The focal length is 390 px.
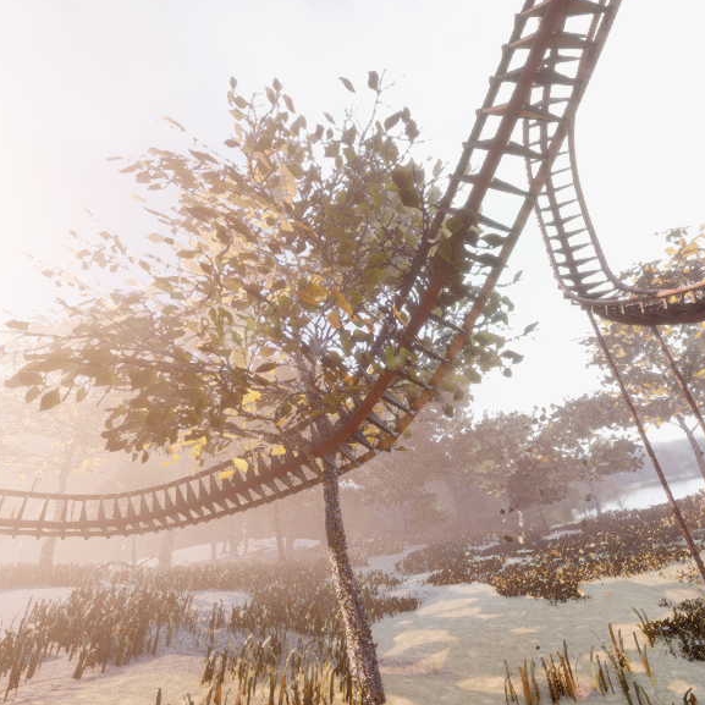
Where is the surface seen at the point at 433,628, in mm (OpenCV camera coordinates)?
(3782, 12857, 18056)

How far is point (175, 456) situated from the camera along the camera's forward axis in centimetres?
1623

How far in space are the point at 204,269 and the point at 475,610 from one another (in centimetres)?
2126

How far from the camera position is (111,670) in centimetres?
1246

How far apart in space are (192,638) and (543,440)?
64.6 m

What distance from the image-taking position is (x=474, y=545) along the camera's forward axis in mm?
48537

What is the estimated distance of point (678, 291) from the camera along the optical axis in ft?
37.3

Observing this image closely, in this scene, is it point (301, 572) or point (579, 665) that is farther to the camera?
point (301, 572)

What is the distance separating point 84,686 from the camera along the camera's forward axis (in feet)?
36.7

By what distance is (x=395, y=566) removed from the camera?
4333cm

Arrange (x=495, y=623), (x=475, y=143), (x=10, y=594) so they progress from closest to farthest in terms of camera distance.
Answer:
(x=475, y=143) < (x=495, y=623) < (x=10, y=594)

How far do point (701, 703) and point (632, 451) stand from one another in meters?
64.0

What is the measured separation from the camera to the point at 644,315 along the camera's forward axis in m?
13.7

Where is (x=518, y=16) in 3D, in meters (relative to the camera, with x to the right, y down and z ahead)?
(4.28, -8.63, 9.95)

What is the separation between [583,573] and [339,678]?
17.1 meters

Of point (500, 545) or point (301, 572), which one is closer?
point (301, 572)

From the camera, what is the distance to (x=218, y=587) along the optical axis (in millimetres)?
32845

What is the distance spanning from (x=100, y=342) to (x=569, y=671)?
601 inches

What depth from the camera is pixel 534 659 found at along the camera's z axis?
13074mm

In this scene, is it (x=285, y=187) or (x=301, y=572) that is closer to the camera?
(x=285, y=187)

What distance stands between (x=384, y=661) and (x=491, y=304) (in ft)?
44.5

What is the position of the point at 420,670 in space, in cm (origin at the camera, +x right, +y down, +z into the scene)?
(238, 1094, 1336)

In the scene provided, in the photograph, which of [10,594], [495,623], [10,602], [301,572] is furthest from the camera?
[301,572]
